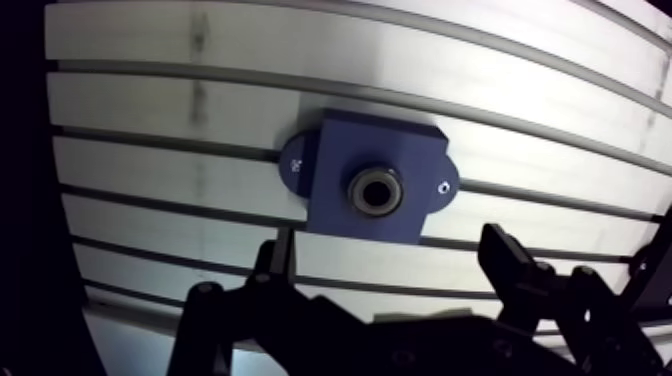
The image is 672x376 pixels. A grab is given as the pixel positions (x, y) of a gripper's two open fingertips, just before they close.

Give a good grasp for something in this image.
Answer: [[301, 164], [437, 185]]

